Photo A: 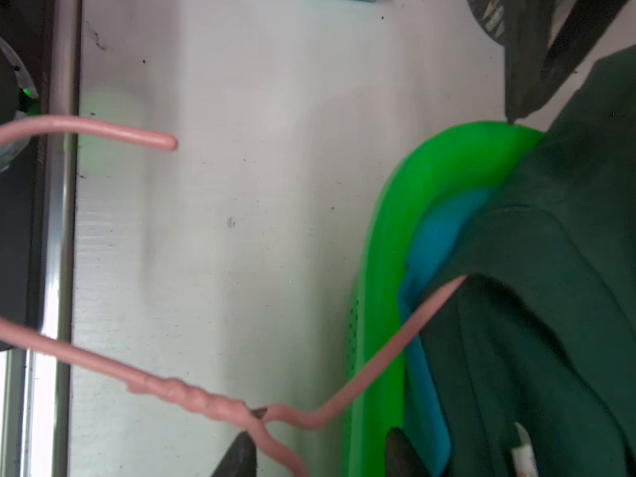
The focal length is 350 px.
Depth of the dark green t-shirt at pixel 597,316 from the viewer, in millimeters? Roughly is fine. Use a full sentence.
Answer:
The distance between the lens and the dark green t-shirt at pixel 597,316 is 108 mm.
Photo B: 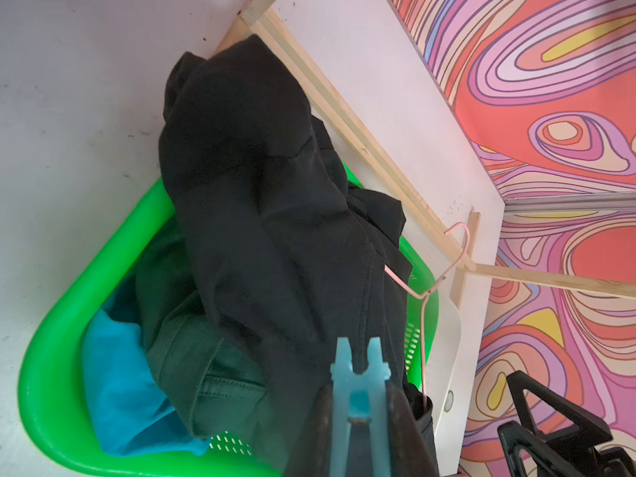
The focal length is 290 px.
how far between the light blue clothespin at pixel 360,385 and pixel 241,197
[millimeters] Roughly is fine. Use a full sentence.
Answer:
The Euclidean distance from the light blue clothespin at pixel 360,385 to pixel 241,197 measures 128 mm.
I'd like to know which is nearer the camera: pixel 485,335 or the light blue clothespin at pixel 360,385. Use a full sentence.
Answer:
Of the light blue clothespin at pixel 360,385 and pixel 485,335, the one nearer the lens is the light blue clothespin at pixel 360,385.
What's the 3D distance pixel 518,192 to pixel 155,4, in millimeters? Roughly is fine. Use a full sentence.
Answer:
Going straight from pixel 518,192 to pixel 155,4 covers 928 mm.
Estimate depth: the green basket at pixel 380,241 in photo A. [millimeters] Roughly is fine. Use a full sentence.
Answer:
Along the camera's viewing axis, the green basket at pixel 380,241 in photo A is 112 mm out.
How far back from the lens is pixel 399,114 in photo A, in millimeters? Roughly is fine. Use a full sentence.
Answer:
Pixel 399,114 in photo A has a depth from the camera of 249 mm.
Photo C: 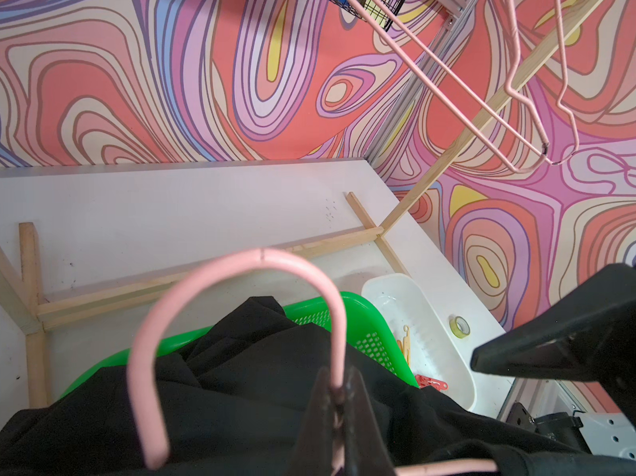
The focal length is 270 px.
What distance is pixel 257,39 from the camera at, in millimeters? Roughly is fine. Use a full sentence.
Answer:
Seen from the camera, pixel 257,39 lies at a depth of 493 mm.
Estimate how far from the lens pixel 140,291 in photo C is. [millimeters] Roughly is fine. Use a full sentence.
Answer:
The camera depth at pixel 140,291 in photo C is 353 mm.
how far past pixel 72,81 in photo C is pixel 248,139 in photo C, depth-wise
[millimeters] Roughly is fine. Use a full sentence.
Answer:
Relative to the camera, pixel 248,139 in photo C is deeper than pixel 72,81 in photo C by 241 mm.
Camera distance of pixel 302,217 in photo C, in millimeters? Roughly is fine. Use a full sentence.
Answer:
From where the picture was taken, pixel 302,217 in photo C is about 621 mm away.
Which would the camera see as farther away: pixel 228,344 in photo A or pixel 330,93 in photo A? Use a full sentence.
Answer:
Between pixel 228,344 in photo A and pixel 330,93 in photo A, the one lying at greater depth is pixel 330,93 in photo A.
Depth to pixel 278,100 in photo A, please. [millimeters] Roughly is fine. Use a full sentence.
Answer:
Pixel 278,100 in photo A lies at roughly 220 mm from the camera.
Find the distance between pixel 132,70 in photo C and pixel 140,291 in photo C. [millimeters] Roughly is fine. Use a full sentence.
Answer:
Measured point to point, pixel 132,70 in photo C and pixel 140,291 in photo C are 325 mm apart.
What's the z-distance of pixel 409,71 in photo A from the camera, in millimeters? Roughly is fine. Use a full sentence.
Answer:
Along the camera's viewing axis, pixel 409,71 in photo A is 258 mm out.
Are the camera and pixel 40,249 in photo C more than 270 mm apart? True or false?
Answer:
true
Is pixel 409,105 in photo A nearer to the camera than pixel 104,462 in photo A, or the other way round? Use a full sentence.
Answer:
Between pixel 104,462 in photo A and pixel 409,105 in photo A, the one closer to the camera is pixel 104,462 in photo A.
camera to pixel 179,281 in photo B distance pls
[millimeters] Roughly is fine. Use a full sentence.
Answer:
The estimated depth of pixel 179,281 in photo B from the camera is 206 mm.
